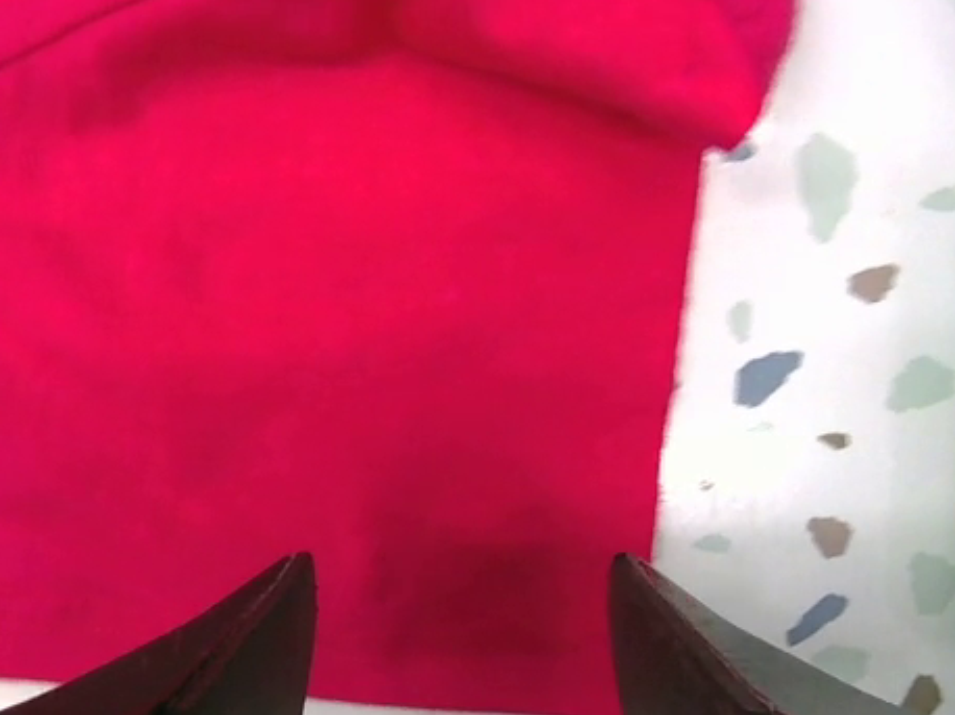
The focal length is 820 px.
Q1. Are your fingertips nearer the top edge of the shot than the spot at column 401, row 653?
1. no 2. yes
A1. 2

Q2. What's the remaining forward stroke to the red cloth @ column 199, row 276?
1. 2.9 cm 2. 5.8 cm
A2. 2

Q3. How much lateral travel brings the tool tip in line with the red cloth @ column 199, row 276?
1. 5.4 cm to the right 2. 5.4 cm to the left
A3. 2

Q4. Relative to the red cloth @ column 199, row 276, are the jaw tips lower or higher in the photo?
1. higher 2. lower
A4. 2

